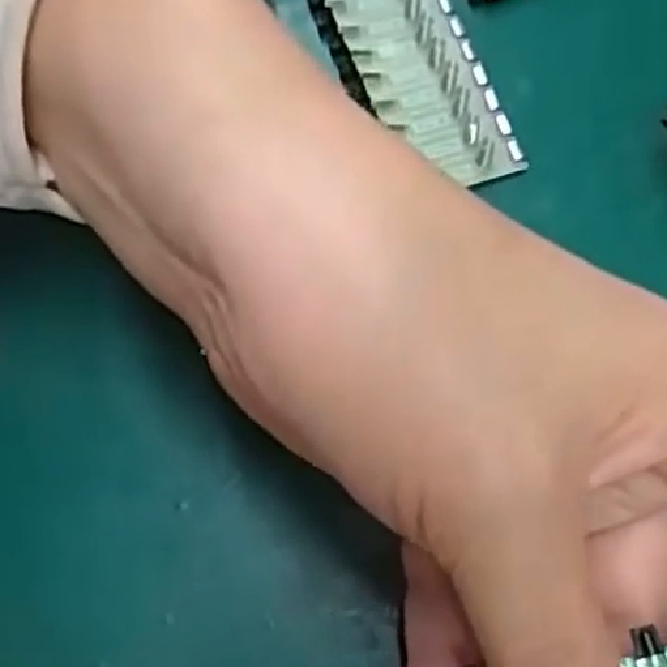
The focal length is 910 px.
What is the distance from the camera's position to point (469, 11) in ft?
0.871

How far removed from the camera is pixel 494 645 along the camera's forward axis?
135 mm

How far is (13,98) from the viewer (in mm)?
181

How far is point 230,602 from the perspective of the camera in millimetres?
210

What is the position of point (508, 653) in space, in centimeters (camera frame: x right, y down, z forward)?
(2.7, 4.9, 13.5)

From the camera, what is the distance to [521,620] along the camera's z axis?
0.132 m

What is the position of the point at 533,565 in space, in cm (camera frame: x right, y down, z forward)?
(3.0, 3.5, 13.0)

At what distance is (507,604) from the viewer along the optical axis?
0.132 metres

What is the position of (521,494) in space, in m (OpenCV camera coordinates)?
(0.027, 0.023, 0.127)

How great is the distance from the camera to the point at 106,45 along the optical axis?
0.166m

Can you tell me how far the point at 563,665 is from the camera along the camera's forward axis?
0.134 meters

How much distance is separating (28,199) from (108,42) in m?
0.044

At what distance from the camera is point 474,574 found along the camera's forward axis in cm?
13.1
